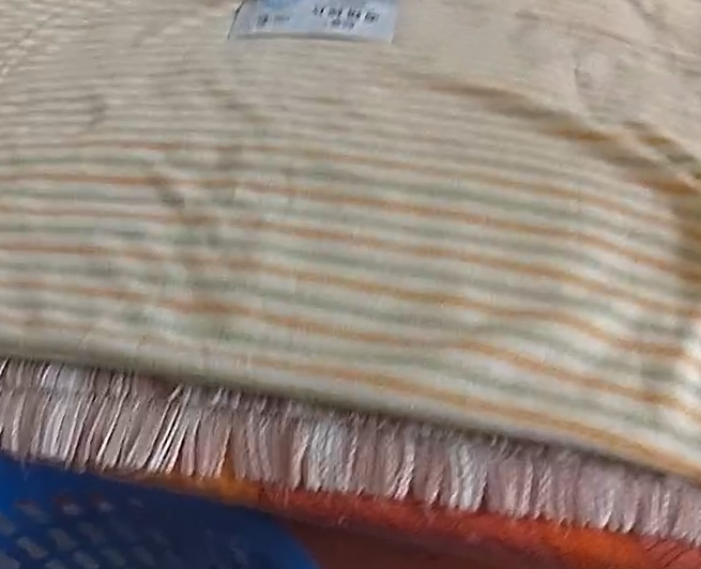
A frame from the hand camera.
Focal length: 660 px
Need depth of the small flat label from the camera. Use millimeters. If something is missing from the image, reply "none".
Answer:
312 mm.
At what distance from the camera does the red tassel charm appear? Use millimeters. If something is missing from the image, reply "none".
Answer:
none
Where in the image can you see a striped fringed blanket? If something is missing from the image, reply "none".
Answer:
(331, 205)
